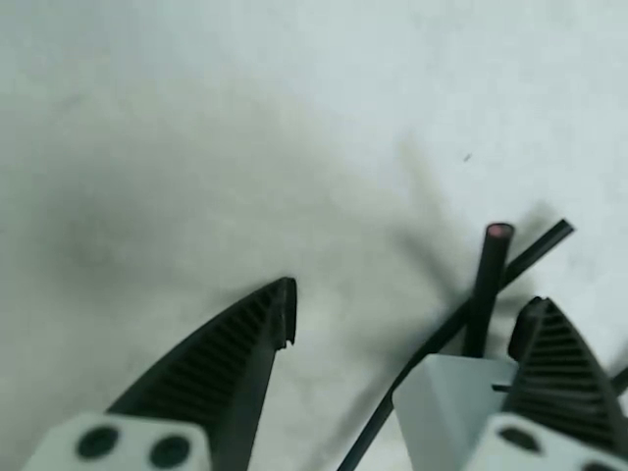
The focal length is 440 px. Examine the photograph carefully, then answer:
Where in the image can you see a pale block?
[442,408]

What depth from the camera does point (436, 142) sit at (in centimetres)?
11.1

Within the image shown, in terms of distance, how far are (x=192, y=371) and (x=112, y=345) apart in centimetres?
6.1

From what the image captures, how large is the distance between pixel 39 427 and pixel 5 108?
10.5cm

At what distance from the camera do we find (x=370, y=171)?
114mm

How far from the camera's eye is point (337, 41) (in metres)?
0.10

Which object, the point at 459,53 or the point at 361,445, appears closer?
the point at 459,53

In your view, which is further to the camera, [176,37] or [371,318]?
[371,318]

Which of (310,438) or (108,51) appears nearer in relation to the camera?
(108,51)

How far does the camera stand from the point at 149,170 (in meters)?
0.12

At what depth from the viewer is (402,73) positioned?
4.13 inches

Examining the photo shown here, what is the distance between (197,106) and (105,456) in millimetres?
77

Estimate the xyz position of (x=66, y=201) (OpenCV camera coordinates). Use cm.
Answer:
(-6.8, -0.9, 11.8)

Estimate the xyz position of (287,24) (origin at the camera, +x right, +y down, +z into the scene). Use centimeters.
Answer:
(-0.8, -4.8, 10.1)

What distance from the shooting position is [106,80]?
106mm

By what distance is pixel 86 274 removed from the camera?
0.416ft

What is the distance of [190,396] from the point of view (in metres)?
0.08

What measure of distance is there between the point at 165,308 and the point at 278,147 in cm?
5.9
